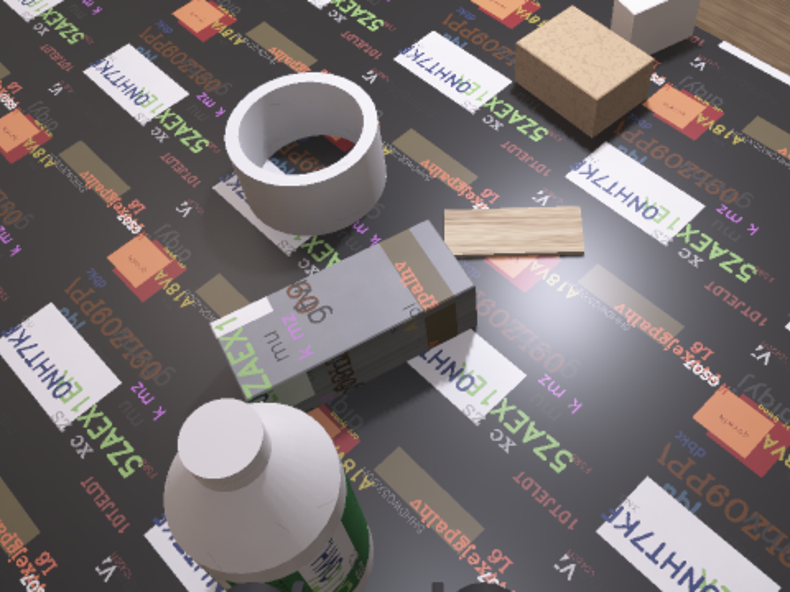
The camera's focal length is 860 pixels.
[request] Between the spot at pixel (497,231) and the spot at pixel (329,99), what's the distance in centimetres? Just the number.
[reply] 13.8
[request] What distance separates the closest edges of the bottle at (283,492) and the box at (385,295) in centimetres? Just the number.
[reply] 3.5
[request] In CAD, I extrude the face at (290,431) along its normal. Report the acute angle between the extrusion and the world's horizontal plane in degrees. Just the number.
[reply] 37
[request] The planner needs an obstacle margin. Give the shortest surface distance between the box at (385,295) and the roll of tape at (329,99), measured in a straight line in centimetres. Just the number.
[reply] 5.1
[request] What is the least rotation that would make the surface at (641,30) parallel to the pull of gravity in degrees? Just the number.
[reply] 0
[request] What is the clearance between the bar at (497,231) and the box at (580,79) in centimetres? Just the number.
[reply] 5.9
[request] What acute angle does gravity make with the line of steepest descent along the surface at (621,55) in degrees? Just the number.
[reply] 90
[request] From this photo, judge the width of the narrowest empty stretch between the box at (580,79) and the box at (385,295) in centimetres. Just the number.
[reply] 13.9
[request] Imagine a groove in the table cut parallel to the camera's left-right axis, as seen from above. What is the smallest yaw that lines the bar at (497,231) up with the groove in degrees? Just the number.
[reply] 2
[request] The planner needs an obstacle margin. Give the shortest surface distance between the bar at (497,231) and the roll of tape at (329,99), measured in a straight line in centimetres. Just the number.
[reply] 4.4
